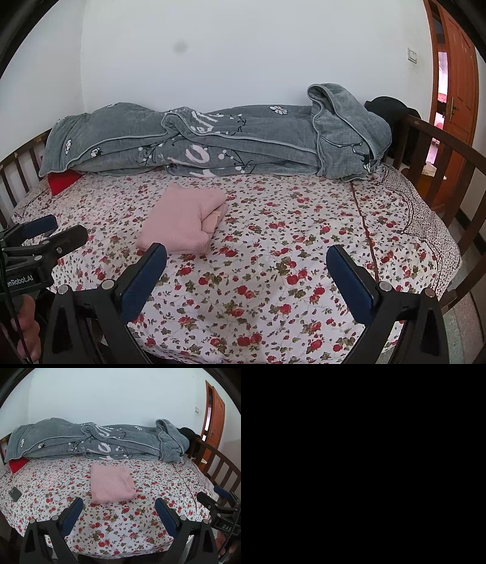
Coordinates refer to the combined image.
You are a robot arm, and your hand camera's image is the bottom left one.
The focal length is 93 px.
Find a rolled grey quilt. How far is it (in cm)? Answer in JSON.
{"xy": [96, 441], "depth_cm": 63.4}
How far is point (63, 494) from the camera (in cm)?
37.3
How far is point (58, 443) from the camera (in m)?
0.551
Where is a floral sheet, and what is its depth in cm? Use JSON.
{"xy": [120, 526], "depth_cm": 29.9}
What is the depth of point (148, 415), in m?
0.840
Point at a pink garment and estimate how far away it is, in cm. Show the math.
Position in the image: (112, 483)
Endpoints: (90, 484), (132, 479)
Span in the image = √((132 − 90)² + (484 − 479)²) = 42 px
Physical span ≈ 19.9 cm
Distance from the camera = focal length × physical span ÷ span in the image = 93 × 19.9 ÷ 42 = 44.1 cm
